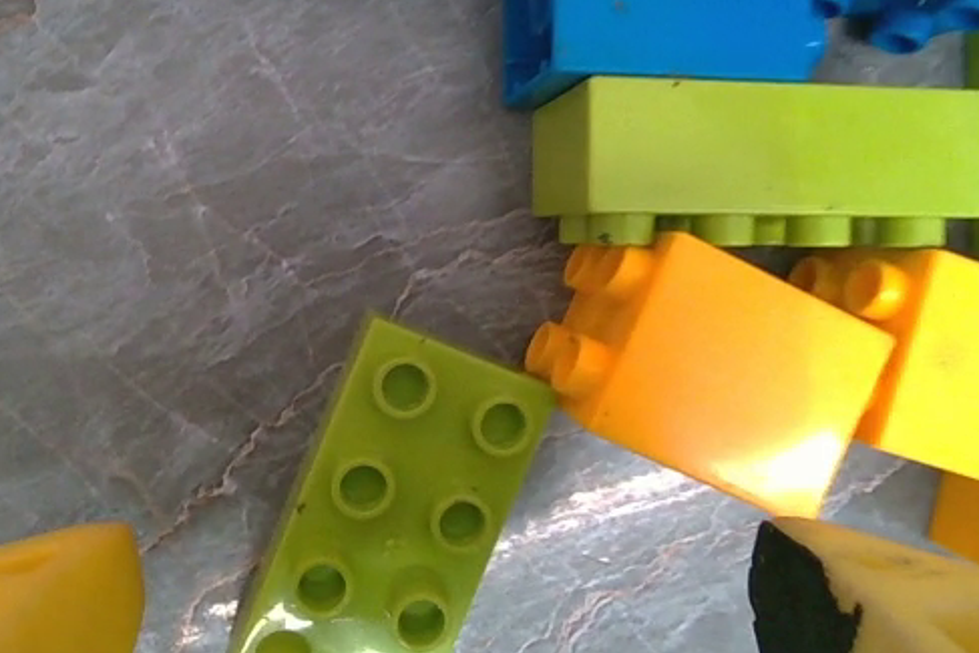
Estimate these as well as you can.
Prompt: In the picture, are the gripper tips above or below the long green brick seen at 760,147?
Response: Below

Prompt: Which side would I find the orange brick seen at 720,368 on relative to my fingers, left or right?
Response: Right

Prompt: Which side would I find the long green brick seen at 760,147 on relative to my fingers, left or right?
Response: Right

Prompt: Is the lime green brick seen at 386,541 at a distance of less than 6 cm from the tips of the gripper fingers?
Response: Yep

